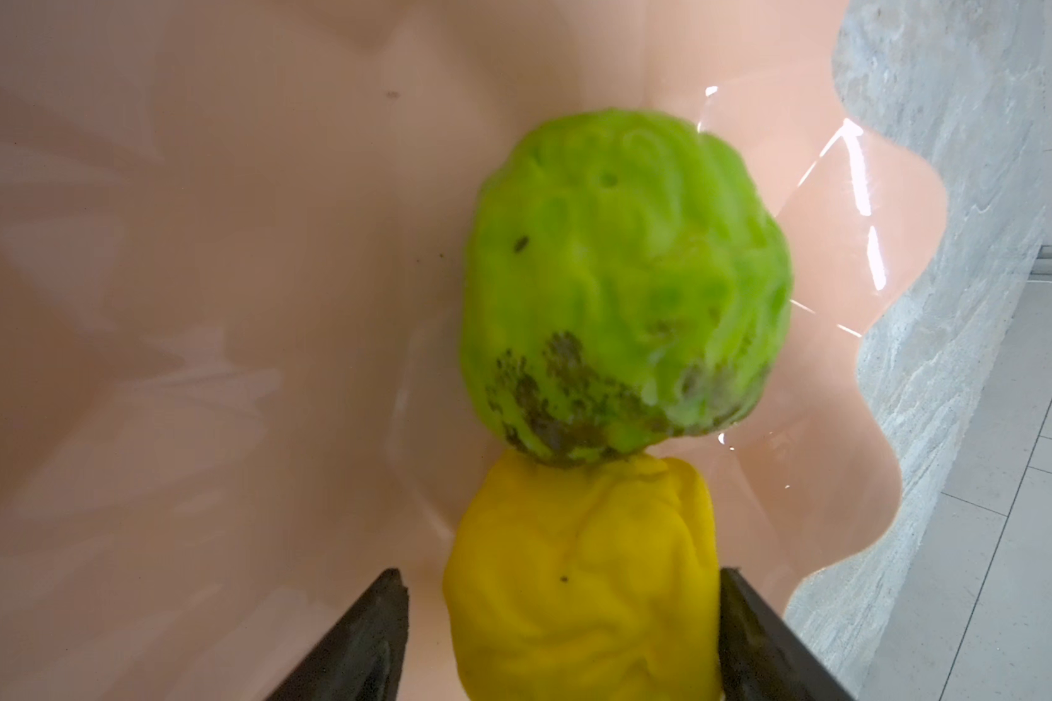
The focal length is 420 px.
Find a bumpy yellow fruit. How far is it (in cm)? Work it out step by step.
Pixel: (582, 573)
Endpoints: (444, 575), (719, 575)
Size in the image = 719 - 444 = 275 px
True size ≈ 5.2 cm
Depth = focal length · true size / size in the image = 420 · 5.2 / 275 = 7.9 cm
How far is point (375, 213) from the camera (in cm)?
8.7
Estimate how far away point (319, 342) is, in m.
0.090
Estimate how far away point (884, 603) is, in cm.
41.7
